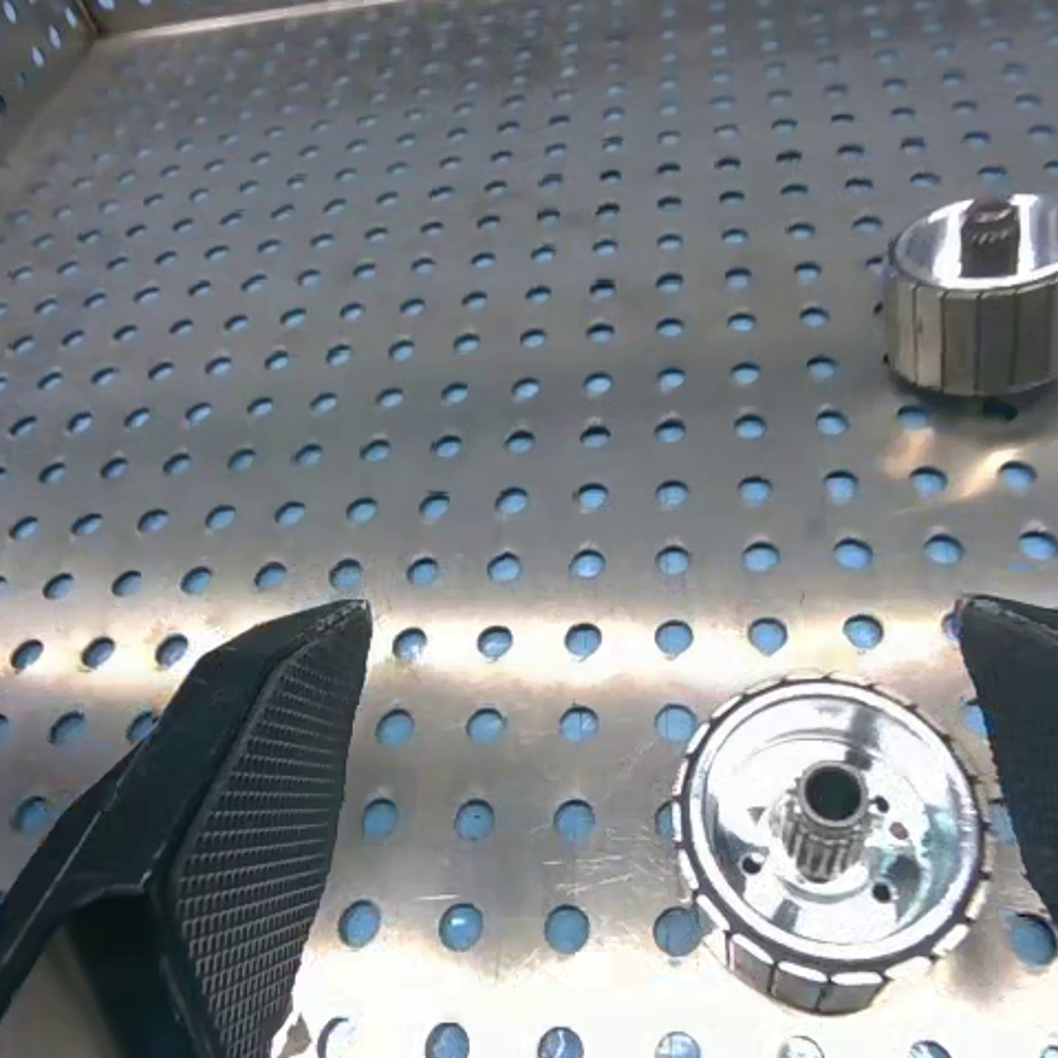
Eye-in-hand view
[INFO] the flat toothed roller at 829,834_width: 3.8 centimetres
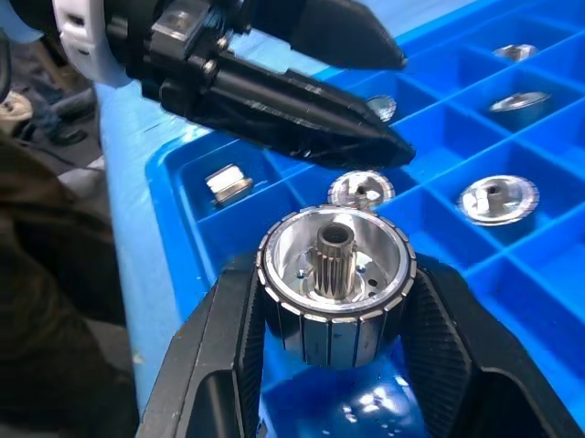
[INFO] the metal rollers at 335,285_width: 3.4 centimetres
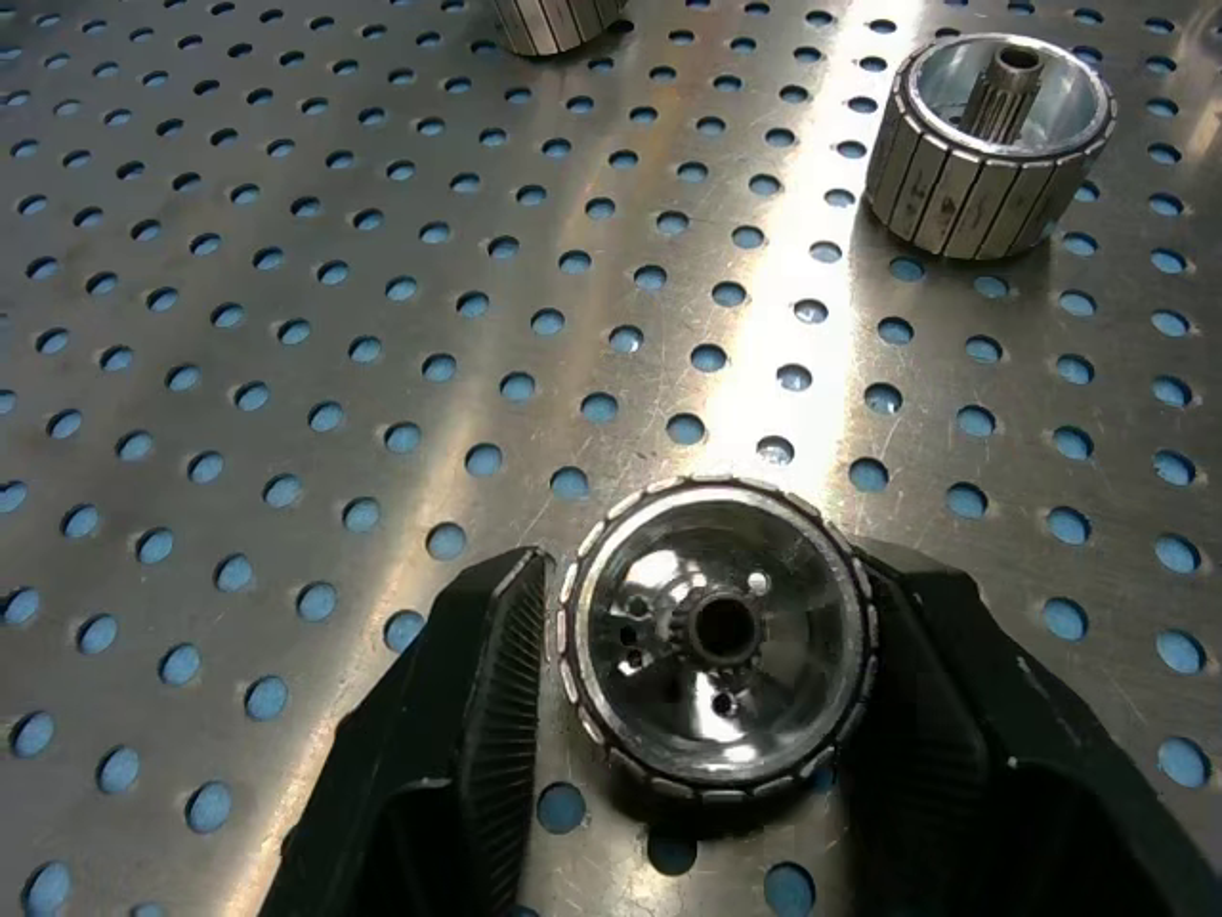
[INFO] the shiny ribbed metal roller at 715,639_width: 3.9 centimetres
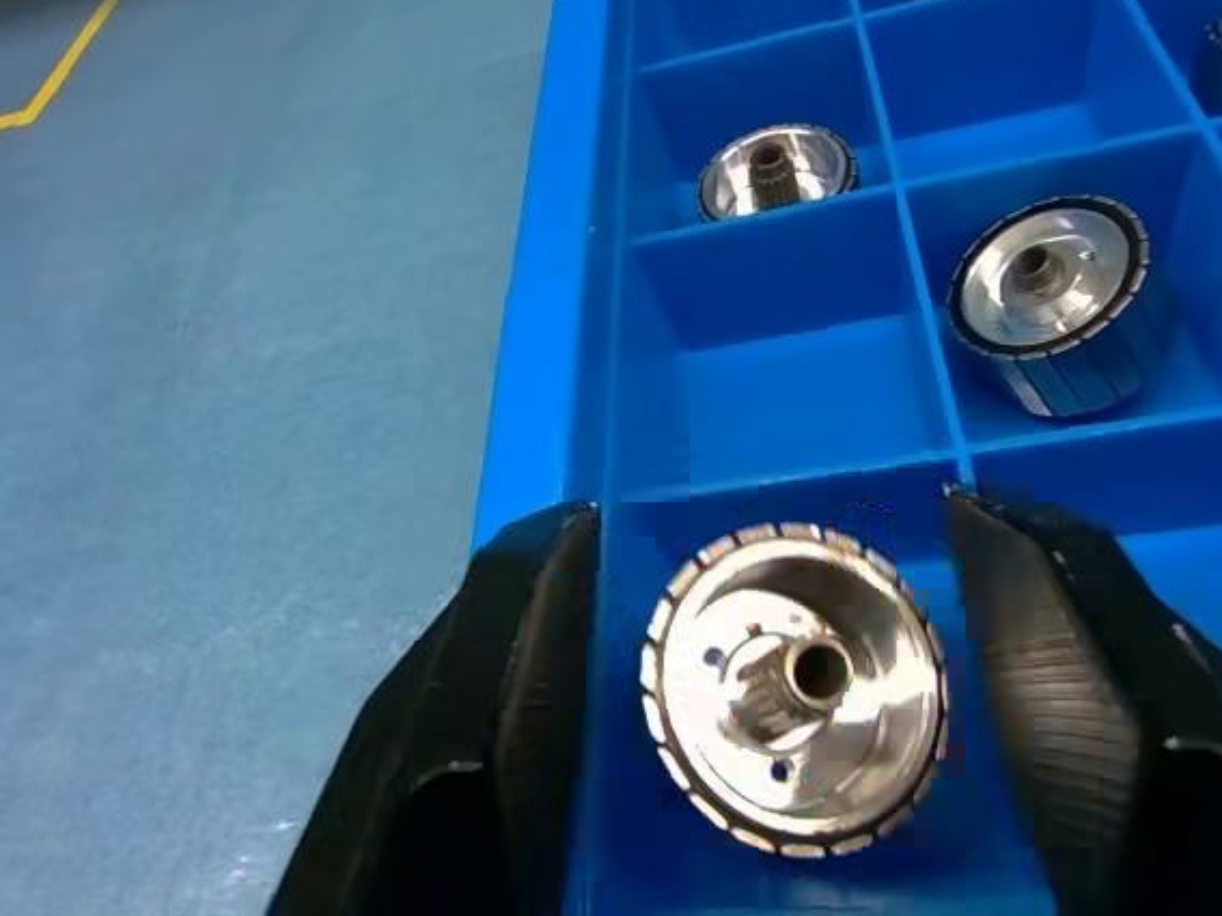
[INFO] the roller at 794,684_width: 3.8 centimetres
